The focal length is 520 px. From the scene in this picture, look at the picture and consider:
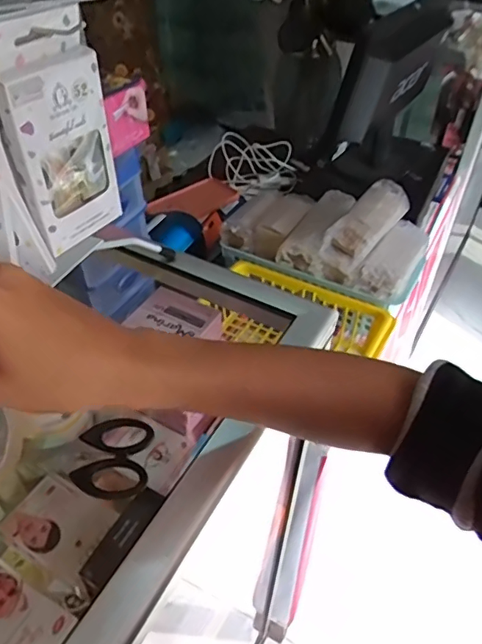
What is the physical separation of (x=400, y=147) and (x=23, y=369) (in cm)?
94.0

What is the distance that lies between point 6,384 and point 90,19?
2.448 meters

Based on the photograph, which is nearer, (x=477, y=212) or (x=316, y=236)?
(x=316, y=236)

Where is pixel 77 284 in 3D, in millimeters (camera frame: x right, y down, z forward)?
(-212, -49, 684)

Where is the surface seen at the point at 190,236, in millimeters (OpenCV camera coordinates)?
(-80, -137, 840)

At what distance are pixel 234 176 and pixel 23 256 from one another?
31.80 inches

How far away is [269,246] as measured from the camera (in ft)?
2.557

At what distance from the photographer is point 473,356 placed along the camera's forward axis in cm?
185.4

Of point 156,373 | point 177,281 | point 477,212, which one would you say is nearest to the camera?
point 156,373

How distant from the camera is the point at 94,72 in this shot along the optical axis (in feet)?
1.093

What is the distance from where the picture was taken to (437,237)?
1106mm

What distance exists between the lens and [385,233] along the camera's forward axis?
0.701 metres

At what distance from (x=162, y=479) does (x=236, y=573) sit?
84.2 cm

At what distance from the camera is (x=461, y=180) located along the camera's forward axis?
1.154 metres

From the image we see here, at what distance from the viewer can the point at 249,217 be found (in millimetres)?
845

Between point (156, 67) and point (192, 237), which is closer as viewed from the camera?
point (192, 237)

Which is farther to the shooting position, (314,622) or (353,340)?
(314,622)

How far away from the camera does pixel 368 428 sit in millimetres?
338

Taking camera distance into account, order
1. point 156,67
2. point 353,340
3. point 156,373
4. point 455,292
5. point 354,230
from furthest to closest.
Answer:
1. point 156,67
2. point 455,292
3. point 353,340
4. point 354,230
5. point 156,373

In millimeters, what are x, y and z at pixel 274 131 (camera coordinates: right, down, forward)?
(77, -434, 1198)

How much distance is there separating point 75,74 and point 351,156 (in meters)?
0.773

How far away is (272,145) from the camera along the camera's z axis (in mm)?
1115

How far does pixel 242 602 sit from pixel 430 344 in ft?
3.912
